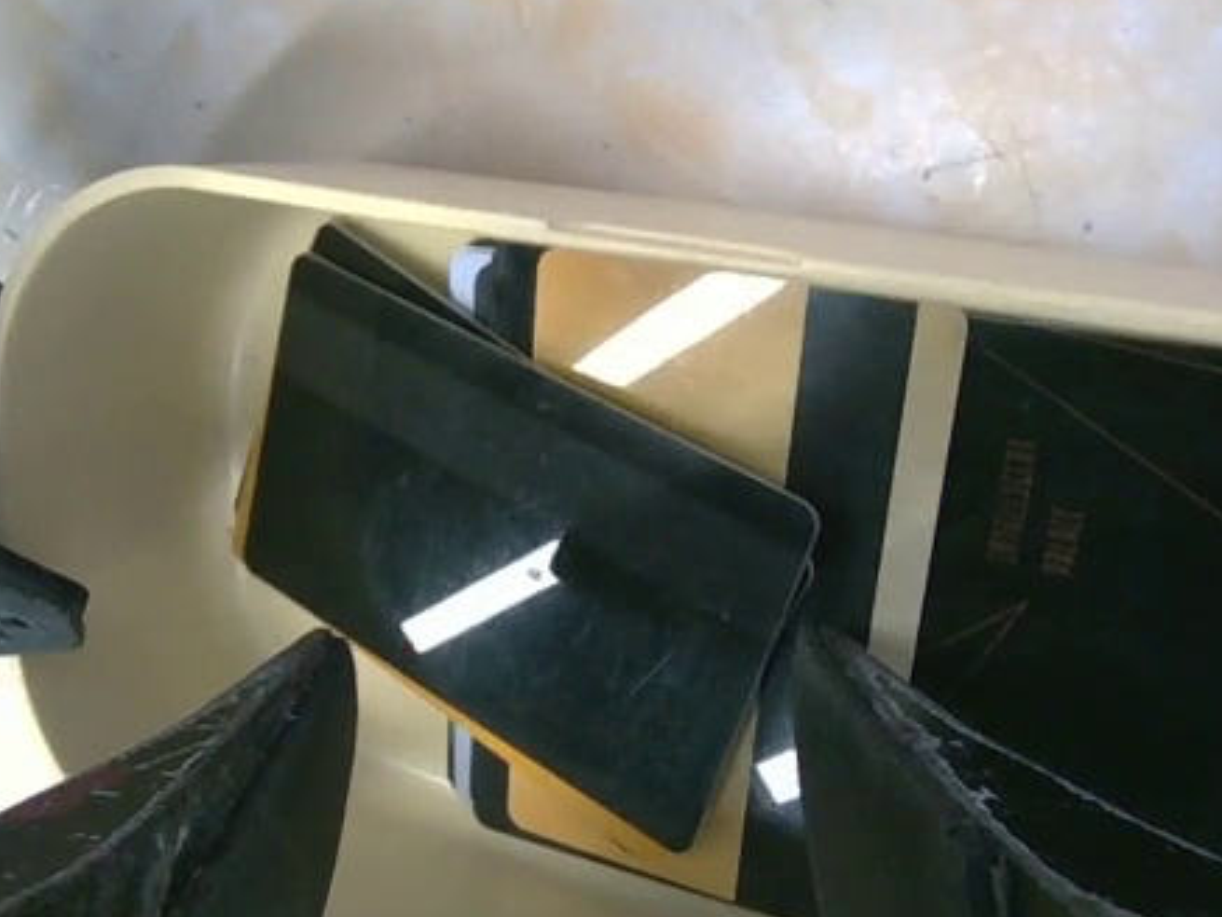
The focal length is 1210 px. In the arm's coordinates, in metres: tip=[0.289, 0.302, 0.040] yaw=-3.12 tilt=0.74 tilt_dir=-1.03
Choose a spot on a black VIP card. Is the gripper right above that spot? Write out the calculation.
Black VIP card: at (1184, 487)
Going straight down, the gripper lands at: (605, 624)
Error right in the image ≈ 0.067 m
Error up in the image ≈ 0.025 m
Image right, in the arm's axes = (cos(yaw), sin(yaw)) = (cos(-3.12), sin(-3.12)) = (-1.000, -0.022)
Image up, in the arm's axes = (-sin(yaw), cos(yaw)) = (0.022, -1.000)
Move = error right · image right + error up · image up = 0.067 · (-1.000, -0.022) + 0.025 · (0.022, -1.000) = (-0.066, -0.026) m
Goal = tip + move = (0.289, 0.302) + (-0.066, -0.026) = (0.223, 0.276) m
Length of the move = √((-0.066)² + (-0.026)²) = 0.071 m
Lined up (within 0.02 m)? 0.071 ≥ 0.02, so no
